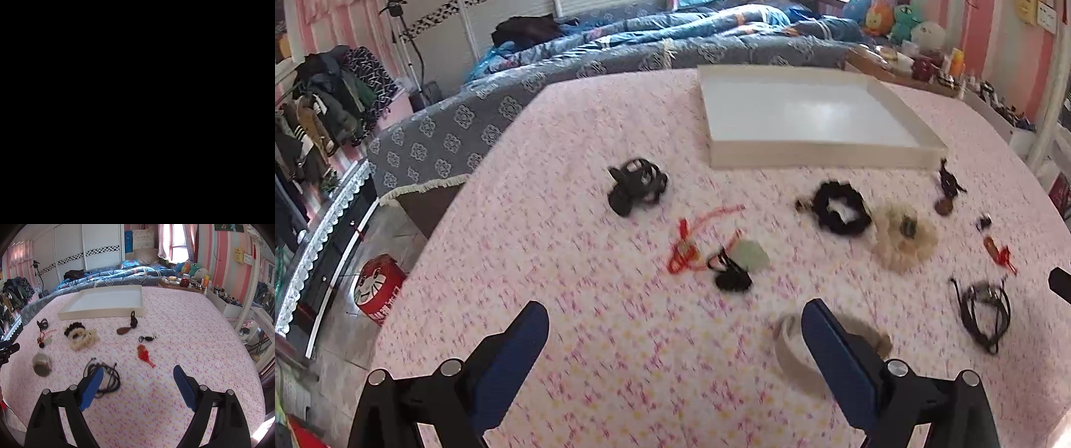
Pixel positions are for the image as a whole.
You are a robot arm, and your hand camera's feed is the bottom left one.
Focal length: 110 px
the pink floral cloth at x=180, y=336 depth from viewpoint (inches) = 10.7
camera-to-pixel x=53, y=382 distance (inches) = 6.5
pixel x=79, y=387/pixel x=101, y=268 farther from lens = pixel x=101, y=268
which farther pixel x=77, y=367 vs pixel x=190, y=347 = pixel x=190, y=347
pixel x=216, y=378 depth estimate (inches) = 6.8
